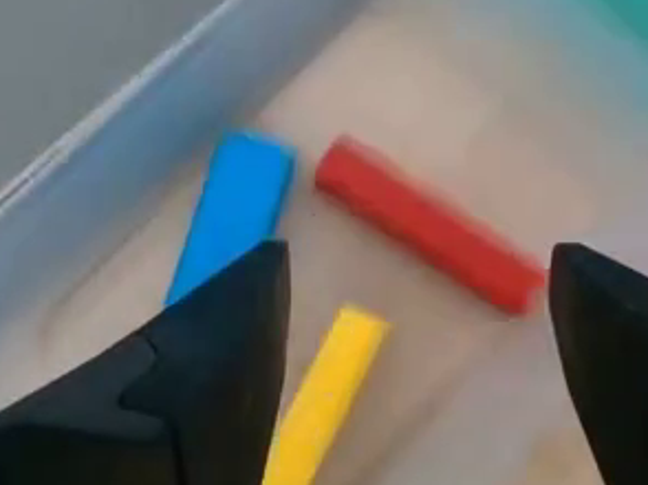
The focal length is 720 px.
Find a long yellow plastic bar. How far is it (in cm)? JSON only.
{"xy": [318, 408], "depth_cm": 20.8}
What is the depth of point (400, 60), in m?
0.248
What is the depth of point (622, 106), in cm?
24.8
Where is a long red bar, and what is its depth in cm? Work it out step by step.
Pixel: (466, 250)
Edge pixels: (327, 155), (534, 297)
Span in pixels = sqrt((534 - 327)^2 + (297 - 155)^2) = 251 px
Real span ≈ 7.9 cm
Distance from the camera = focal length * real span / span in pixels = 720 * 7.9 / 251 = 22.7 cm
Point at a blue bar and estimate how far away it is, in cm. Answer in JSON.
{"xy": [250, 168], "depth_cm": 22.1}
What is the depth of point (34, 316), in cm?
22.1
